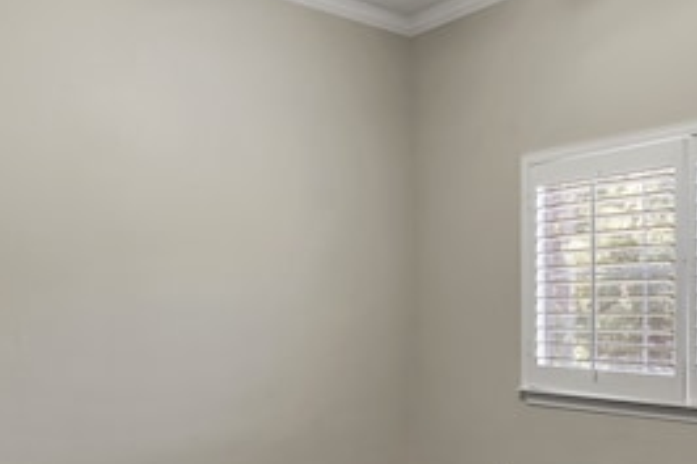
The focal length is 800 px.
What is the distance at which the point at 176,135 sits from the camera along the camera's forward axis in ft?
12.7

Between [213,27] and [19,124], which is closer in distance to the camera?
[19,124]

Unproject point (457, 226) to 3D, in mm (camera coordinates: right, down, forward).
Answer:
(610, -20, 4424)

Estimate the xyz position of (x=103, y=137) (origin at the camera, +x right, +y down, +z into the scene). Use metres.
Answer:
(-1.08, -0.40, 3.63)

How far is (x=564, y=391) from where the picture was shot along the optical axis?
3717mm

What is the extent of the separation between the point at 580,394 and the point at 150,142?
2.32m

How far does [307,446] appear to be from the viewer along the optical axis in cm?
416

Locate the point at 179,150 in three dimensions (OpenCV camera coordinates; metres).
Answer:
(-0.79, -0.37, 3.87)

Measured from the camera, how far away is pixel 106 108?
3649 mm

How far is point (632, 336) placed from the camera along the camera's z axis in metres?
3.46

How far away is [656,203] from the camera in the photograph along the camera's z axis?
342 cm

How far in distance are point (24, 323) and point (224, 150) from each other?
49.7 inches

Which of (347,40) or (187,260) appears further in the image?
(347,40)

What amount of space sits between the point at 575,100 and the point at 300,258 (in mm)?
1598

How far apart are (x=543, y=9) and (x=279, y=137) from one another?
1.47m

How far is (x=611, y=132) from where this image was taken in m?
3.64

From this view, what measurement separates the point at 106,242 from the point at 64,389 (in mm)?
664

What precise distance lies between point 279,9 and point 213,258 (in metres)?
1.36

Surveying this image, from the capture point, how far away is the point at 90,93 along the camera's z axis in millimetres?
3607

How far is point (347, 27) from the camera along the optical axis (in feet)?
15.0

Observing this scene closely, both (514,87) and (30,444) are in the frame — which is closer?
(30,444)
